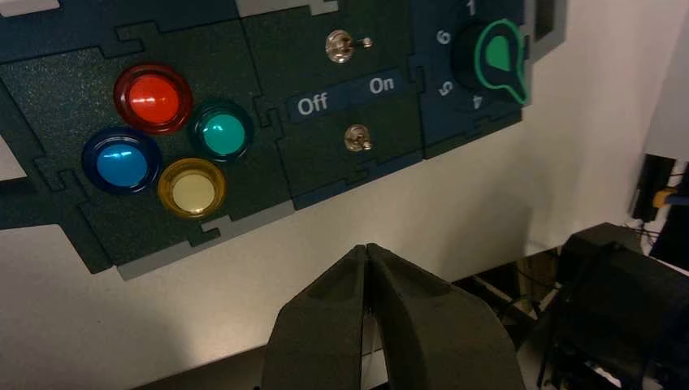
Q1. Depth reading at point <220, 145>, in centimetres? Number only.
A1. 17.6

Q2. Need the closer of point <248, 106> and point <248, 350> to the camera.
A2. point <248, 106>

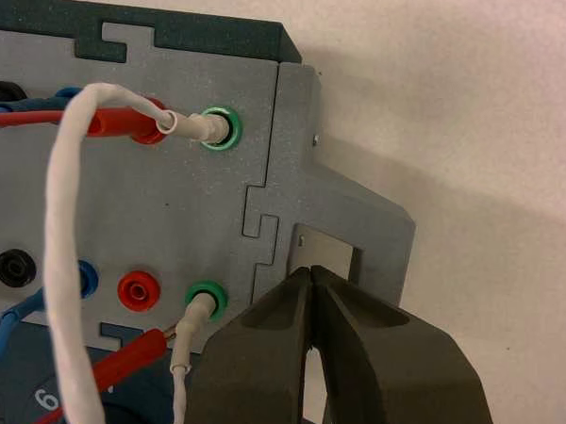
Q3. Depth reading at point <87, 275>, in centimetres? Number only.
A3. 12.8

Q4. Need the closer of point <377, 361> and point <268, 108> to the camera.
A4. point <377, 361>

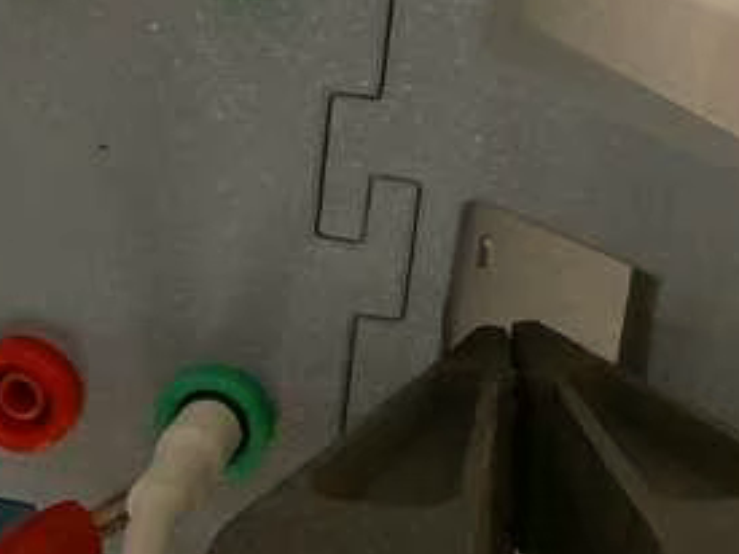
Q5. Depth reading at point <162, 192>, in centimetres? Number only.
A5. 12.3

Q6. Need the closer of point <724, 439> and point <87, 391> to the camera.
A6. point <724, 439>

